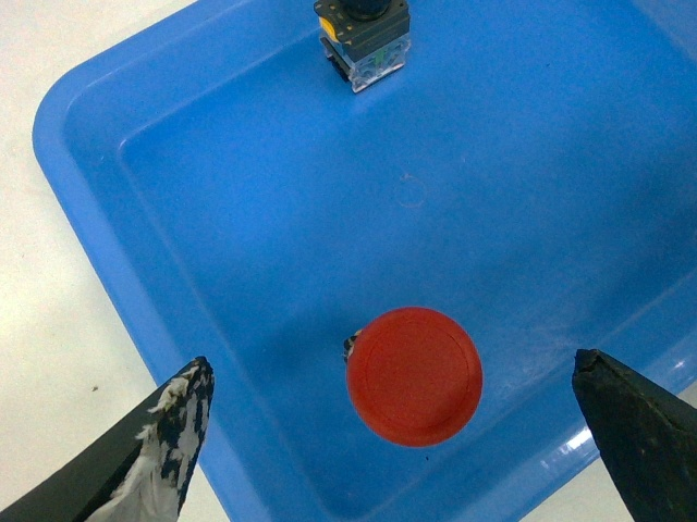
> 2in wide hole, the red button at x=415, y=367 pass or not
Yes.
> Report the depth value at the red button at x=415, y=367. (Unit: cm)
11.8
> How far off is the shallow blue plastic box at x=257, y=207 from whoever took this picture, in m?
0.211
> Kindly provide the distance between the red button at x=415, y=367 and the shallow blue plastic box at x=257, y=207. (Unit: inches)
5.0
